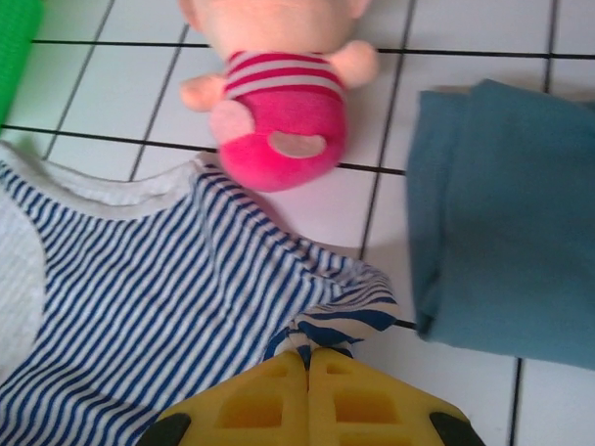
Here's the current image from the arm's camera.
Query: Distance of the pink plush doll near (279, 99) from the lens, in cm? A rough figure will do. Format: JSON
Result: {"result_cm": 22}
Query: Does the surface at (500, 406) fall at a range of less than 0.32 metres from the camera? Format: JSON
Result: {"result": true}
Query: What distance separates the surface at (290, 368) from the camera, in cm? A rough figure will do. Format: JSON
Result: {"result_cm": 8}
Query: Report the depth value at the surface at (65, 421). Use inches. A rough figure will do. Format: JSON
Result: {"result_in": 10}
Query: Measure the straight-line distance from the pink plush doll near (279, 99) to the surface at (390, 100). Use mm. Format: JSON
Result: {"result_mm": 101}
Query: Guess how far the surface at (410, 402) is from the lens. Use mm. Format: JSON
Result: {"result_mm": 65}
